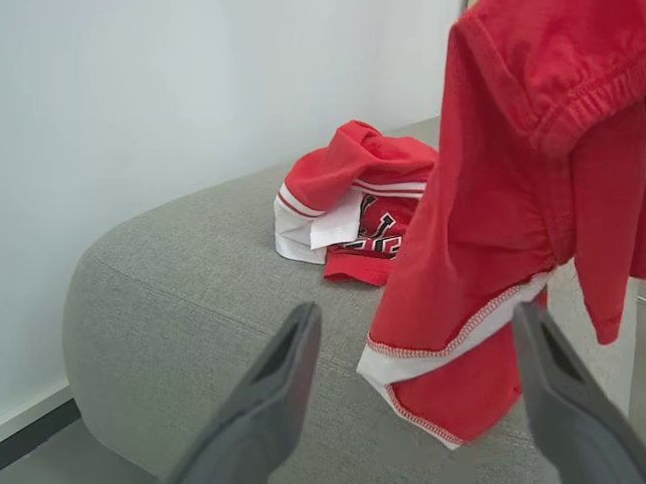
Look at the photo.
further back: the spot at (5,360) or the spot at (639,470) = The spot at (5,360)
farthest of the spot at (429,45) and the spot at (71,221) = The spot at (429,45)
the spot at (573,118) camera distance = 0.203 m
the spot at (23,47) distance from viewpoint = 0.557 m
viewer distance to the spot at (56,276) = 0.645 m
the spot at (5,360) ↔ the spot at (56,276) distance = 0.112 m
